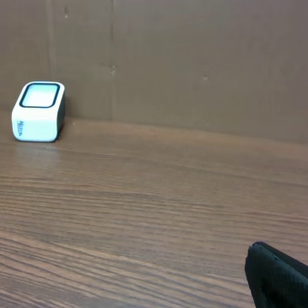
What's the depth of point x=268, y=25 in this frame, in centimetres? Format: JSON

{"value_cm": 51.8}

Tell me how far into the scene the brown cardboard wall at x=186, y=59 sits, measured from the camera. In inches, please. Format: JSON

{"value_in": 22.1}

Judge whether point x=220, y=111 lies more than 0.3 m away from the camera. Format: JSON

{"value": true}

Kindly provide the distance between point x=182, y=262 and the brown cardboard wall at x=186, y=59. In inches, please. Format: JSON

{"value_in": 15.6}

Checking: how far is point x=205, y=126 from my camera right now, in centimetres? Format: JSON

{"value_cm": 62.3}

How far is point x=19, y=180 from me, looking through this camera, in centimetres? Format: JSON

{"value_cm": 41.2}

